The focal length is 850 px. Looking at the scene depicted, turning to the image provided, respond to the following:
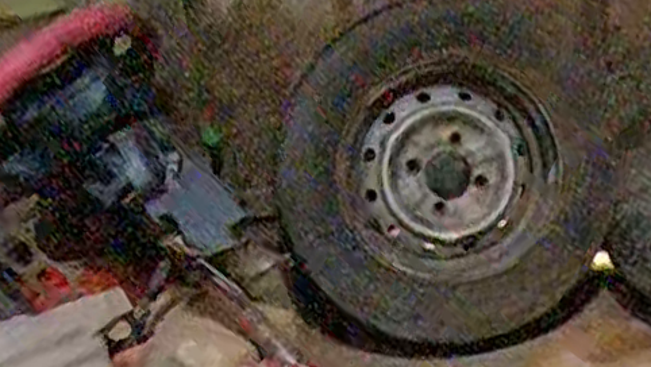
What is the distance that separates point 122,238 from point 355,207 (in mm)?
415

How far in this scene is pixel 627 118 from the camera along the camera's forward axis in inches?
56.50

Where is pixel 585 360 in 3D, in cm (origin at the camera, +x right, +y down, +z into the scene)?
(40.1, 27.4, 131.4)

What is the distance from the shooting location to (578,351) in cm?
133.7

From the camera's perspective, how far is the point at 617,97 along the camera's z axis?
1.432 metres

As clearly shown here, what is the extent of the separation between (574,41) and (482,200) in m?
0.310

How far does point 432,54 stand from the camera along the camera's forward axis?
1.307 metres

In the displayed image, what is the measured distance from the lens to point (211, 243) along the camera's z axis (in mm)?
1160

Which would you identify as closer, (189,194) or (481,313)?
(189,194)

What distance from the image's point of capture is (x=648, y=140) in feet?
4.735

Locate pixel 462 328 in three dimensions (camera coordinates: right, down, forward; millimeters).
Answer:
(219, 233, 1361)

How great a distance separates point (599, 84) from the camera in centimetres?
142.1

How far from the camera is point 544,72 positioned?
4.606ft

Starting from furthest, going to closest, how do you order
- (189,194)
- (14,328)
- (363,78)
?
1. (363,78)
2. (189,194)
3. (14,328)

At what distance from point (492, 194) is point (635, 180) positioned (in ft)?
0.852

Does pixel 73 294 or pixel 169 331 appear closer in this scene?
pixel 73 294

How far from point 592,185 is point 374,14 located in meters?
0.485

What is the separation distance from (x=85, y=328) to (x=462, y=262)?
2.093 ft

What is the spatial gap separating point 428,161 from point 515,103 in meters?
0.182

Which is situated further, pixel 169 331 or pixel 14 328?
pixel 169 331

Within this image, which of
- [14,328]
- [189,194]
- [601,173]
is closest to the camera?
[14,328]

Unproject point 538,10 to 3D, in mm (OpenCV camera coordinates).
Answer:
(342, -279, 1382)

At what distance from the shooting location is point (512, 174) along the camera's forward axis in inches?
53.96
